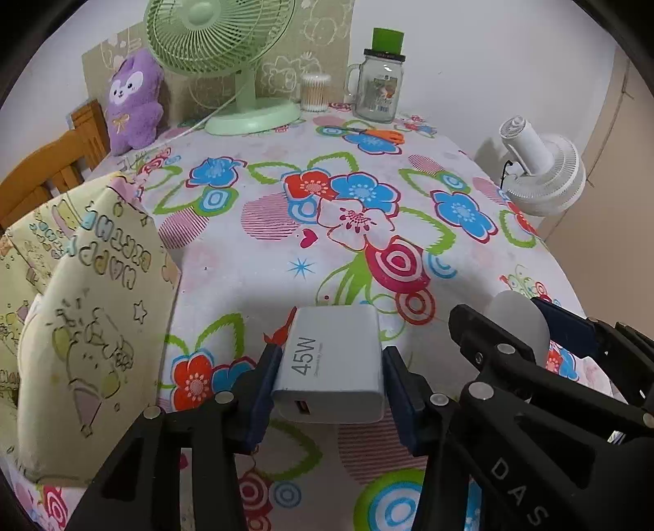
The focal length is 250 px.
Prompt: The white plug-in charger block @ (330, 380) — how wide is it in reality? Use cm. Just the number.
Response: 4.1

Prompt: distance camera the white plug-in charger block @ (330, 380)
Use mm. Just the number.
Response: 92

